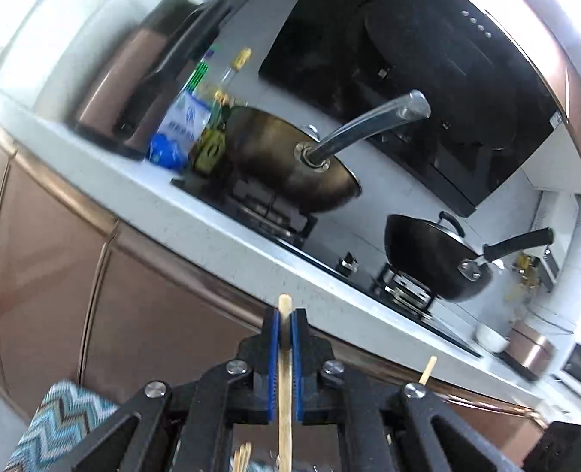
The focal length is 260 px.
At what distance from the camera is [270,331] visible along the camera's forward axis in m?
0.099

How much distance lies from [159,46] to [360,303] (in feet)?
1.440

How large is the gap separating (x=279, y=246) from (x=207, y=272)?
112 millimetres

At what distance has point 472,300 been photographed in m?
0.981

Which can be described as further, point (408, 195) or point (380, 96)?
point (408, 195)

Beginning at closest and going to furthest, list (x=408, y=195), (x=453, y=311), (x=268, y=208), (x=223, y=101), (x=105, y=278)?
(x=105, y=278) < (x=268, y=208) < (x=223, y=101) < (x=408, y=195) < (x=453, y=311)

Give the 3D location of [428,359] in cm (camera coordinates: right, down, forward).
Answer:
(19.5, 17.1, 30.4)

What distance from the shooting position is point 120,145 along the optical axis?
29.7 cm

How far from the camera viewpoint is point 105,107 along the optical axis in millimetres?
270

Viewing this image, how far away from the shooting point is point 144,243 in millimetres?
257

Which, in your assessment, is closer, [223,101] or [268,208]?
[268,208]

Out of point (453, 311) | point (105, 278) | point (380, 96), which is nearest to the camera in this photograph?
point (105, 278)

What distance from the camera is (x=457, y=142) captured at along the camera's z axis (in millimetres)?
694

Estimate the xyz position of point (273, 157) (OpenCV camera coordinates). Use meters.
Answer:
(-0.029, -0.137, 0.445)

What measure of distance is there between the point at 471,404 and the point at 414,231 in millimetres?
396

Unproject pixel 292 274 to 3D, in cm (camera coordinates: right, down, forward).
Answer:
(0.2, 3.9, 26.9)

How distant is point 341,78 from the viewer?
2.248 feet

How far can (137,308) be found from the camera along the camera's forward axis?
0.269 metres

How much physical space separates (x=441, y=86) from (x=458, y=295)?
542mm

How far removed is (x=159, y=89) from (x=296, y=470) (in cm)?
64.8

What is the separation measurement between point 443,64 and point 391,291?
62.0cm

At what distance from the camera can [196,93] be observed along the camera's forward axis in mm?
473
